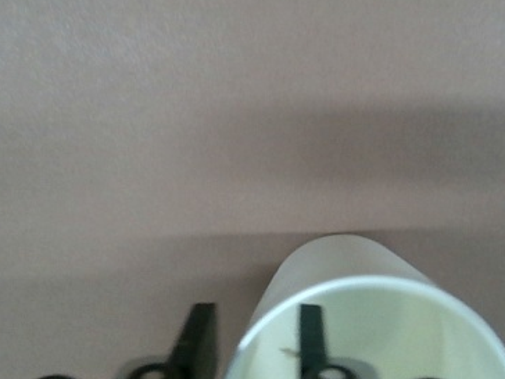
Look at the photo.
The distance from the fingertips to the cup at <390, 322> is 7.1 cm.
